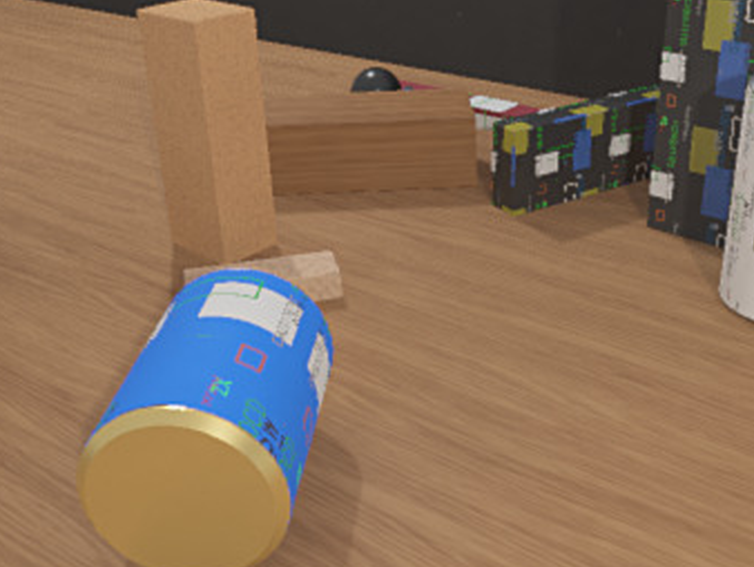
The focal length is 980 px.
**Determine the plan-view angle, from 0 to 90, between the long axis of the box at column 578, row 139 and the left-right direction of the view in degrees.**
About 29 deg.

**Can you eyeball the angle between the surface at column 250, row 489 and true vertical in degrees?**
About 0 deg.

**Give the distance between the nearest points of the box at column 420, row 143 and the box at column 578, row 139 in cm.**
About 3.3 centimetres.

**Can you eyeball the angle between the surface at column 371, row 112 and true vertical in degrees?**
About 88 deg.

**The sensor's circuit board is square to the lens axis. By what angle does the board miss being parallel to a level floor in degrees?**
About 63 deg.

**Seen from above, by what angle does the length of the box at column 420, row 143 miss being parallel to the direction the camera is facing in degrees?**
About 89 deg.

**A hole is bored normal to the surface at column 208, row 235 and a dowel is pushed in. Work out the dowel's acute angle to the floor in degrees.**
About 0 deg.

